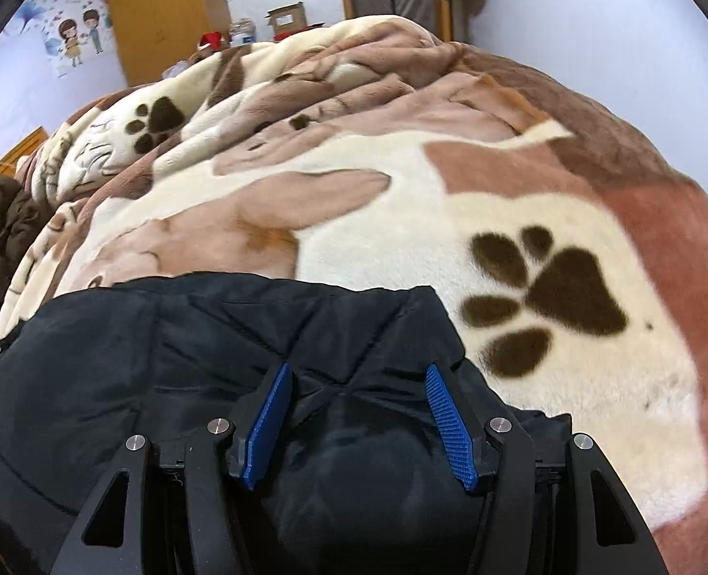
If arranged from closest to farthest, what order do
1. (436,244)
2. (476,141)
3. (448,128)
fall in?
(436,244), (476,141), (448,128)

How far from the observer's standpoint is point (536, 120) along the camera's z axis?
292 millimetres

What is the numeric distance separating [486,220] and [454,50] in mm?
635

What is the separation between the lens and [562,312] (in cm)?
15.1

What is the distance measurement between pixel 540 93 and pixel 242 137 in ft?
1.628

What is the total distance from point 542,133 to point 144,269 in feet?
1.581

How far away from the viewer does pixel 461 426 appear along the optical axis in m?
0.075

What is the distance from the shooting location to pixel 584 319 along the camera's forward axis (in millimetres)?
142

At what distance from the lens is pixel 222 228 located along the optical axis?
261mm

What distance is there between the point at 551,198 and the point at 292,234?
224mm

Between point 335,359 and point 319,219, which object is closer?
point 335,359

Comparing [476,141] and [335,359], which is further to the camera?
[476,141]

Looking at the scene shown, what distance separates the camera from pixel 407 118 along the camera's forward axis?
37.5cm

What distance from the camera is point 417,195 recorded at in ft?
0.794

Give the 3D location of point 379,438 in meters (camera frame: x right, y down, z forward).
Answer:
(0.009, 0.058, 0.103)

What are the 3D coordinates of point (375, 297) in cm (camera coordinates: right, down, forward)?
(1.0, 0.5, 14.0)

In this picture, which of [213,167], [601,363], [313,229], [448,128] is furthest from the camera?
[213,167]

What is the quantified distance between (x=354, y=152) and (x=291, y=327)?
10.01 inches

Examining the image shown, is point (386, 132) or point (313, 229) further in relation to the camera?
point (386, 132)

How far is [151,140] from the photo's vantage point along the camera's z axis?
43.5 centimetres

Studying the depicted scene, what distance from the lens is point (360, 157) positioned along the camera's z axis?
12.15 inches

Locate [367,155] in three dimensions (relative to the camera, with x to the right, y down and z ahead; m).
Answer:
(0.014, -0.148, 0.310)

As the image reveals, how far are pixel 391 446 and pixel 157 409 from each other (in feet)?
0.366
